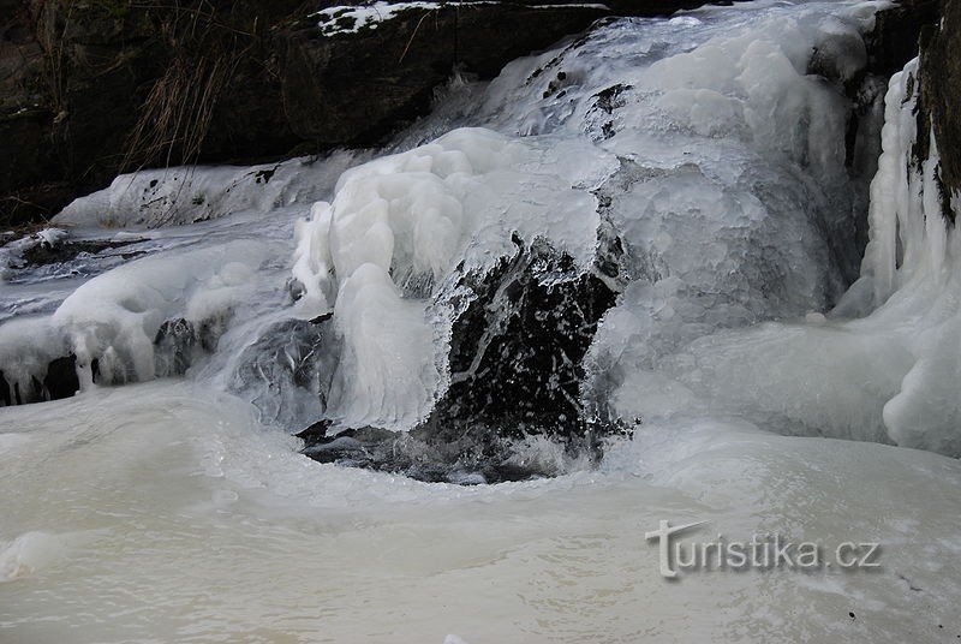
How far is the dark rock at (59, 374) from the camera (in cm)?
371.1
